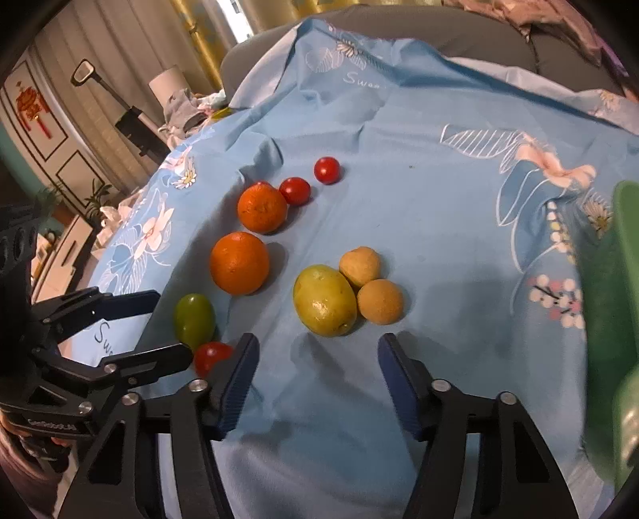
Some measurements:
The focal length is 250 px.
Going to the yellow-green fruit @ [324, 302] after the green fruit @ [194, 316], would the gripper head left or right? Right
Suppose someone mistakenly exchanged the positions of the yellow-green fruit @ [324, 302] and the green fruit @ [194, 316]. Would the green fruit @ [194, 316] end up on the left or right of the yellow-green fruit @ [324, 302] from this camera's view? Right
